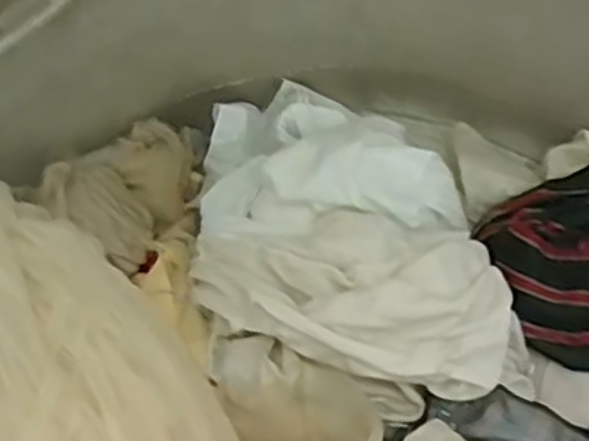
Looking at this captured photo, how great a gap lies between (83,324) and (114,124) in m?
0.205

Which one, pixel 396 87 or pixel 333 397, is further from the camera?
pixel 396 87

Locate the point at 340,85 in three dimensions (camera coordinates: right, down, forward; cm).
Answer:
(3.4, -9.9, 61.8)

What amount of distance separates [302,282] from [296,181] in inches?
2.52

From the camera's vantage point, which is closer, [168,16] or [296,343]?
[296,343]

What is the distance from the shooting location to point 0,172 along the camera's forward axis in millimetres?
545

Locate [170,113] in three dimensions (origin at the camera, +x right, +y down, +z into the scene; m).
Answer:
(-0.088, -0.075, 0.589)

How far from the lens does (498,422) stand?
47.2 cm

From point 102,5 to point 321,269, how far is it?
0.714 feet

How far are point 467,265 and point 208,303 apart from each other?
0.518ft

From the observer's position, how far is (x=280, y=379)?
18.60 inches

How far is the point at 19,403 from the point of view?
15.61 inches

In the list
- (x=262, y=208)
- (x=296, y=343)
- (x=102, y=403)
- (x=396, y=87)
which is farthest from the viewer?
(x=396, y=87)

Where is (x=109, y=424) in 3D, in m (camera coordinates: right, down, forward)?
(-0.089, 0.099, 0.404)

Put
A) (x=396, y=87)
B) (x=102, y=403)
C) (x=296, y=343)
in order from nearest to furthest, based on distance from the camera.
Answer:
(x=102, y=403) < (x=296, y=343) < (x=396, y=87)

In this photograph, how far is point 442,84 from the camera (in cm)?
60.4

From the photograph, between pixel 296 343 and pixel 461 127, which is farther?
pixel 461 127

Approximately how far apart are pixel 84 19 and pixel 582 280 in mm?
340

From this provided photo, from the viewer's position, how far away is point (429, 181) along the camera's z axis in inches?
20.41

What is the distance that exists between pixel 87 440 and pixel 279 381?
11.8 cm

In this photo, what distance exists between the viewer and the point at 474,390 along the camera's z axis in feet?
1.531

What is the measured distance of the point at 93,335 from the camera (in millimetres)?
422

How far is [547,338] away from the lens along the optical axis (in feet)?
1.627
